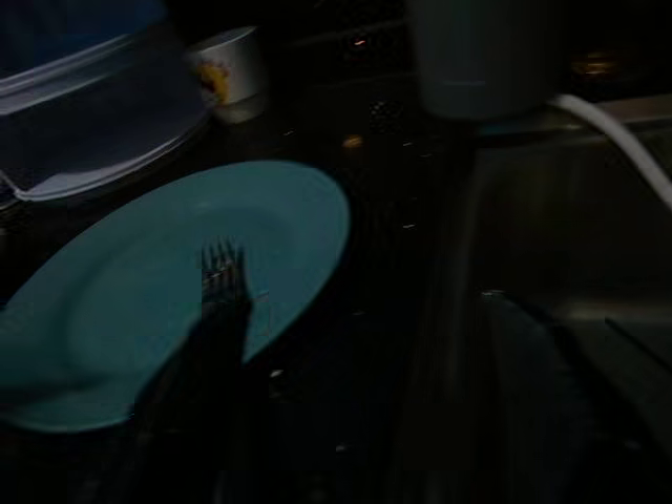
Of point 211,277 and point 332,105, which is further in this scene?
point 332,105

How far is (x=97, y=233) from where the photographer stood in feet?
1.03

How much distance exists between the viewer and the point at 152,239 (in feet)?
1.01

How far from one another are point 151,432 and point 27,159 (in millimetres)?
478

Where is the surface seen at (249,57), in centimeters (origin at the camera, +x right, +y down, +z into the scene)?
(-9.4, -20.4, 45.5)

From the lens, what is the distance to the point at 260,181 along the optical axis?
305 millimetres

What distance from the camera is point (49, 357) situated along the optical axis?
0.23 metres

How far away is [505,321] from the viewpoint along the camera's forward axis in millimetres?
96

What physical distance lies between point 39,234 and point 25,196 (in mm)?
83

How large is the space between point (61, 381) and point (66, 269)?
100 mm

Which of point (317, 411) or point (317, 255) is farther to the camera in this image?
point (317, 255)

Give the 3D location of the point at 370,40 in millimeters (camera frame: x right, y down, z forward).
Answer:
(35, -220, 452)

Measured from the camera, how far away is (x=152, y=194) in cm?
33.7

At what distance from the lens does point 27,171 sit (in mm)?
434

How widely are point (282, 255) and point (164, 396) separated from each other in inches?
6.89

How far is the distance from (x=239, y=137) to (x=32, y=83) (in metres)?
0.19

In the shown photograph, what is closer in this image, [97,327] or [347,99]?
[97,327]

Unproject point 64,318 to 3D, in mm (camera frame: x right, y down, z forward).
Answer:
(-166, 44, 259)

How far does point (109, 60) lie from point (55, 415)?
0.35 meters

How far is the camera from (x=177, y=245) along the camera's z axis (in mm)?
295

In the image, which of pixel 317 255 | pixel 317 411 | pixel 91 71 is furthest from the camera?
pixel 91 71

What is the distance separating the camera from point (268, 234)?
26.8 cm

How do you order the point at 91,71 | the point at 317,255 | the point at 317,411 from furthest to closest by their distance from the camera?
the point at 91,71
the point at 317,255
the point at 317,411
